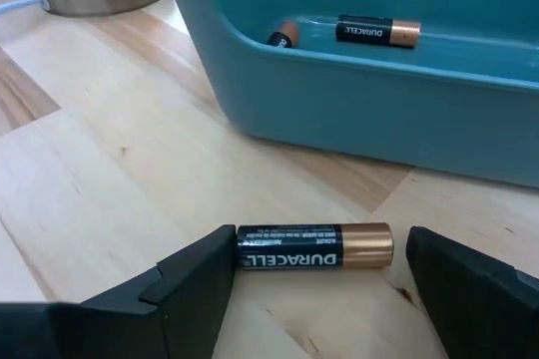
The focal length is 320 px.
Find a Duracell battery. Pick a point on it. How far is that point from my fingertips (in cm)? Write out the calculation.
Where the fingertips would meet: pixel (323, 239), depth ≈ 11.0 cm
Duracell battery: pixel (295, 245), depth ≈ 9.7 cm
Ahead = object depth − fingertip depth = 9.7 − 11.0 = -1.3 cm
Right of the fingertips ≈ -0.9 cm
Down from the fingertips ≈ 0.0 cm
Distance = √(ahead² + right² + down²) = √((-1.3)² + (-0.9)² + 0.0²) = 1.6 cm
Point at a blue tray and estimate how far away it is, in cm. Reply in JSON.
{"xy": [482, 105], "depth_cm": 9.5}
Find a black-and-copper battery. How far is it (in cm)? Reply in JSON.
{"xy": [284, 36], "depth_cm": 16.4}
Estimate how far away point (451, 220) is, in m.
0.117
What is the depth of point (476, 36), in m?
0.190
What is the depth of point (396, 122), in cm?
10.9
